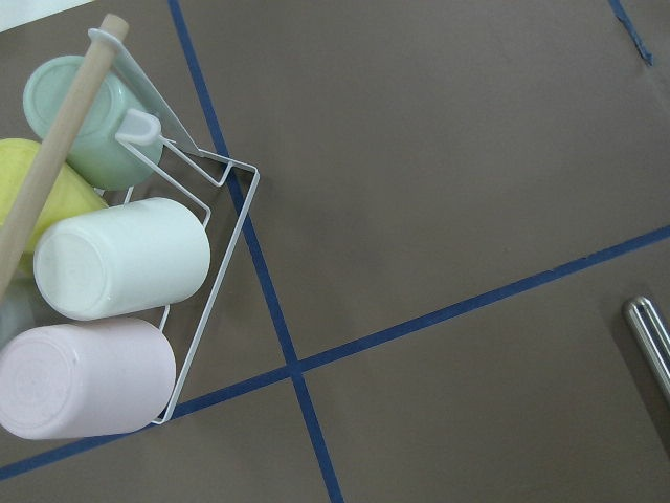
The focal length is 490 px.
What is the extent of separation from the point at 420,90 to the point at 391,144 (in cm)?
6.0

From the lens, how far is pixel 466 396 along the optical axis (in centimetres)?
40.0

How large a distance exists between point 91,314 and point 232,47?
30.5 cm

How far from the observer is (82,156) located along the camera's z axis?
300 millimetres

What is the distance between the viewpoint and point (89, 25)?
0.472 m

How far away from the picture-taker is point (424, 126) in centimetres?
44.6

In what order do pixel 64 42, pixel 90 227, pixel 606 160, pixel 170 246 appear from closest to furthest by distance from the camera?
pixel 90 227
pixel 170 246
pixel 606 160
pixel 64 42

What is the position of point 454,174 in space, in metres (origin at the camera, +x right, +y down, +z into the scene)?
(0.107, -0.072, 0.436)

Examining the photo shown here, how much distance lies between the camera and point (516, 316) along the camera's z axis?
412 millimetres

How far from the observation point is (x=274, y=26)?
468mm

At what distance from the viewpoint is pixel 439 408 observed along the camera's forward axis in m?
0.399

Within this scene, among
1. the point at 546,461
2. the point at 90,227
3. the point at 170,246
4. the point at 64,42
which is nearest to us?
the point at 90,227

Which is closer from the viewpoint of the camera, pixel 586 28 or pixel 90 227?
pixel 90 227

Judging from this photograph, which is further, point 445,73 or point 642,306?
point 445,73

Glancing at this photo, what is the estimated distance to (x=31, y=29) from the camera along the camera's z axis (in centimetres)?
47.2

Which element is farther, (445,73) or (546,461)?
(445,73)

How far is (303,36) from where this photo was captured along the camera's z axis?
46.5 centimetres

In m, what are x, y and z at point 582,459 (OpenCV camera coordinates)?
(0.198, 0.164, 0.389)

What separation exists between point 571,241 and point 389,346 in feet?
0.598

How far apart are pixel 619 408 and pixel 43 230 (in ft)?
1.435

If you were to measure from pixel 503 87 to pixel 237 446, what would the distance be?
1.292ft

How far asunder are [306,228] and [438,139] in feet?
0.476

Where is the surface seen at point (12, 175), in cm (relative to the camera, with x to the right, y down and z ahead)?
(-18.3, -4.5, 27.4)
